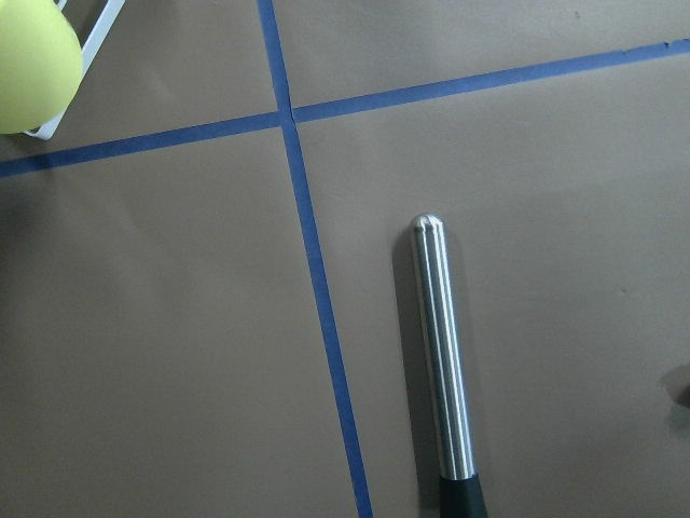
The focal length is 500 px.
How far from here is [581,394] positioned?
0.351m

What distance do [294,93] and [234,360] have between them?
18.1 cm

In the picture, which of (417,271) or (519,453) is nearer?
(417,271)

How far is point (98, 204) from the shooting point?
324 millimetres

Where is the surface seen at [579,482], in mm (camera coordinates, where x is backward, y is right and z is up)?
(-354, 166, -157)

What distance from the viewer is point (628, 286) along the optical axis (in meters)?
0.349

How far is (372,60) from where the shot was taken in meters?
0.330

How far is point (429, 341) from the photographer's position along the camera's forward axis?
12.94 inches

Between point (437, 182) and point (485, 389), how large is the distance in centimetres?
14.5

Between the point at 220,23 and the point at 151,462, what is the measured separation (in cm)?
29.2

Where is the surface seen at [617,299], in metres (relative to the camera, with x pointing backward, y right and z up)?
(-0.349, 0.189, -0.026)

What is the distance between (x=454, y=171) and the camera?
33.7 centimetres

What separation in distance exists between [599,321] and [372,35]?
249 millimetres

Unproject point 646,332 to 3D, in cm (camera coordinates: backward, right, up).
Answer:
(-35.1, 21.1, -5.0)

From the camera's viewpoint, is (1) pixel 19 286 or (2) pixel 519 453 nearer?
(1) pixel 19 286

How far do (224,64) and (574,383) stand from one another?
1.050 feet

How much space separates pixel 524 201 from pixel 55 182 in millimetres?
309

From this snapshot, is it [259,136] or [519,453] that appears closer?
[259,136]

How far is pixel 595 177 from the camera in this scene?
343 millimetres

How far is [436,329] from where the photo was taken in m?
0.326

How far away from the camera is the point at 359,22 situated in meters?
0.328
